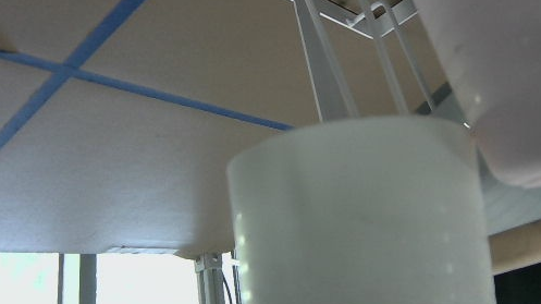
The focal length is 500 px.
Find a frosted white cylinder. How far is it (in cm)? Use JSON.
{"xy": [363, 247], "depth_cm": 9.8}
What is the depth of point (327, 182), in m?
0.100
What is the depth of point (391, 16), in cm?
30.3
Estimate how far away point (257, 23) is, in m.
0.311
